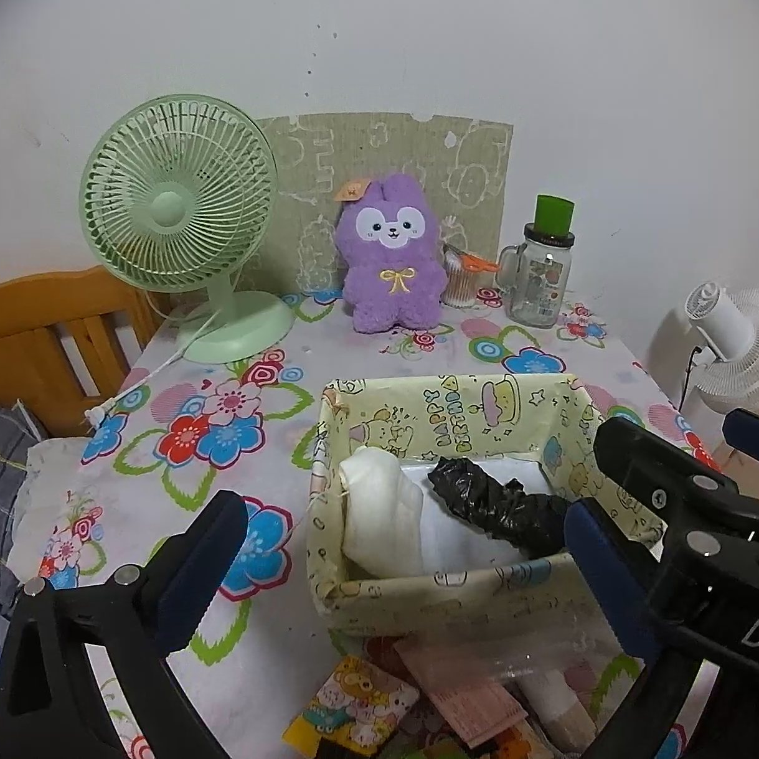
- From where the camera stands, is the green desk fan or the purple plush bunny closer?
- The green desk fan
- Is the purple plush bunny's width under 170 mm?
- Yes
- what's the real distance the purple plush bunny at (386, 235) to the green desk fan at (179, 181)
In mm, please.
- 266 mm
